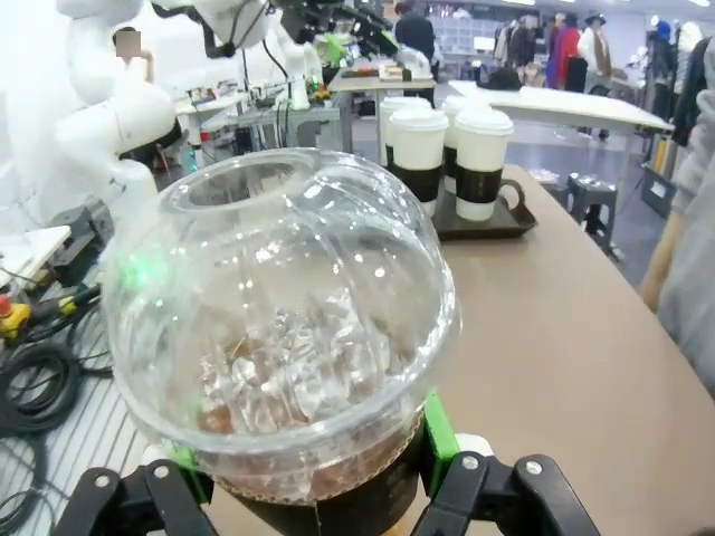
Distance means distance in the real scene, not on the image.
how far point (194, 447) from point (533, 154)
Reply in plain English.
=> About 167.9 in.
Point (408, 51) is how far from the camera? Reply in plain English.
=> That's 85.4 in.
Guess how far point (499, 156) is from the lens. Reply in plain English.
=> I'd say 22.1 in.
